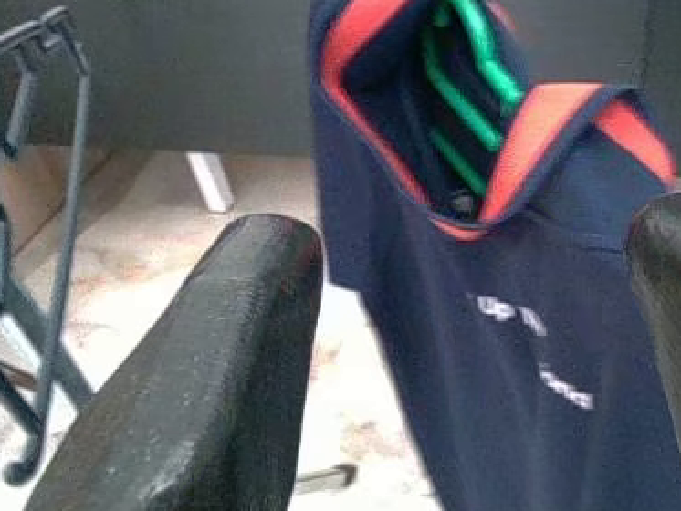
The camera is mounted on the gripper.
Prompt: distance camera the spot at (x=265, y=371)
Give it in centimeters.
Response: 7.1cm, roughly.

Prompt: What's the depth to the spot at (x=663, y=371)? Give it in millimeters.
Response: It's roughly 92mm from the lens.

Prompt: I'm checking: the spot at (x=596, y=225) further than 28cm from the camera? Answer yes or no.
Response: no

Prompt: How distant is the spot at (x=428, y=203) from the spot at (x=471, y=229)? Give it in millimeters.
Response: I'd say 38mm.

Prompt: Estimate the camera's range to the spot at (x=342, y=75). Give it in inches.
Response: About 9.9in.

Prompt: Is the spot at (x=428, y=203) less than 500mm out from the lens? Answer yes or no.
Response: yes

